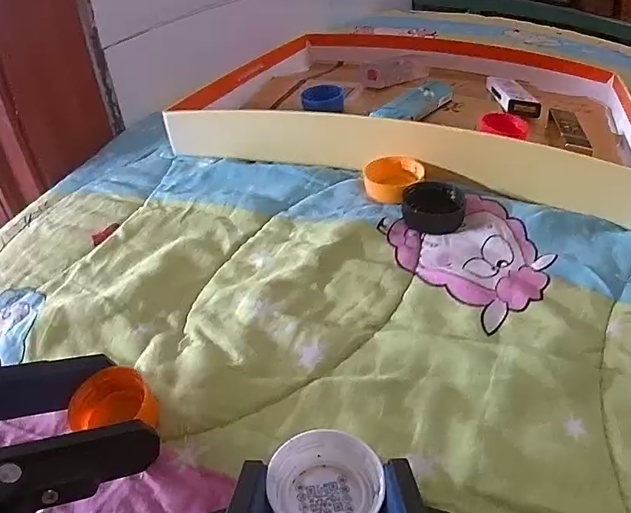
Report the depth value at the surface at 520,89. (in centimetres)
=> 32.9 cm.
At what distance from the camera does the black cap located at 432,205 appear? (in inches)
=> 8.5 in.
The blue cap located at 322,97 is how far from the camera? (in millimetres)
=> 340 mm.
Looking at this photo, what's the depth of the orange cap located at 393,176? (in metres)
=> 0.245 m.
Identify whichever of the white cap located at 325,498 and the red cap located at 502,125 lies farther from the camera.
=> The red cap.
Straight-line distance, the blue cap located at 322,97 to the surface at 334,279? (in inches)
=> 7.8 in.
